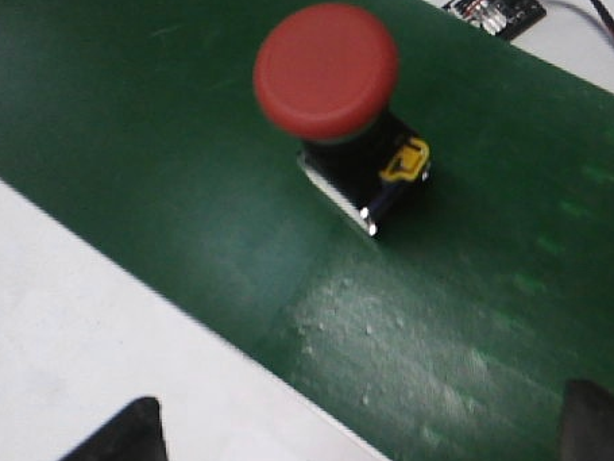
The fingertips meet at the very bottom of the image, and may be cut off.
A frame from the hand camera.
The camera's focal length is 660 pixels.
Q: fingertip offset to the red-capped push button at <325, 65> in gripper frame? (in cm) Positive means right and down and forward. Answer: [-1.1, -5.8, 7.2]
